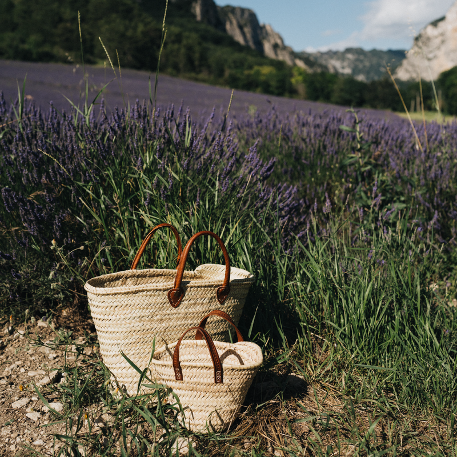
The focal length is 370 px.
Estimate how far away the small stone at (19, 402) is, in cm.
144.4
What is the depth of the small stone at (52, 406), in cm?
143.1
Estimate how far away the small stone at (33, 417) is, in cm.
139.2
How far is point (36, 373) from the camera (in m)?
1.623
